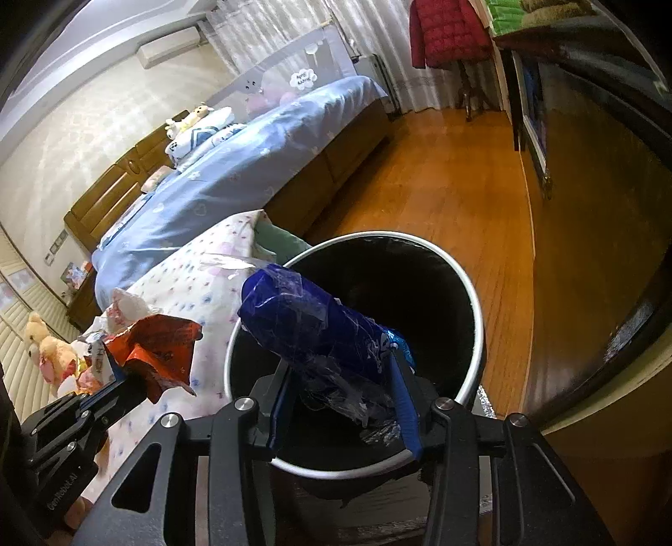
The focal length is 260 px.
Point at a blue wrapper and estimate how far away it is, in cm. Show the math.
Location: (339, 349)
Edges: (302, 377), (345, 306)
Apparent span = √((345 - 302)² + (377 - 306)²) = 83 px
Physical span ≈ 3.2 cm
Distance = focal length · physical span / apparent span = 260 · 3.2 / 83 = 10.0 cm
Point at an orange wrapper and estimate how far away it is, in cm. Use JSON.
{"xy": [159, 338], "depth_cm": 13.2}
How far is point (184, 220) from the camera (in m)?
0.560
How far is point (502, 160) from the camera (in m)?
0.919
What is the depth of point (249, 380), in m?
0.196
